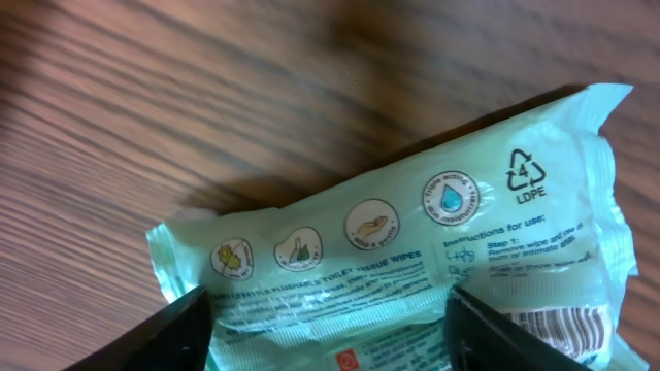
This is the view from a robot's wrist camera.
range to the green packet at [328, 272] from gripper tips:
1.1cm
